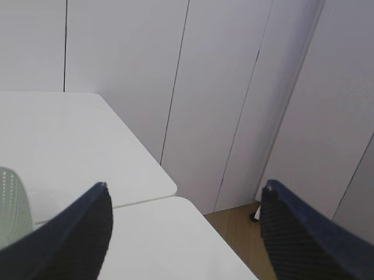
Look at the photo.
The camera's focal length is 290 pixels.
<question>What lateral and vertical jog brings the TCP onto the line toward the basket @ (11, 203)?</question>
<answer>left 0.220 metres and down 0.168 metres</answer>
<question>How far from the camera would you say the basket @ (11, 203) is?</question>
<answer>about 0.370 metres</answer>
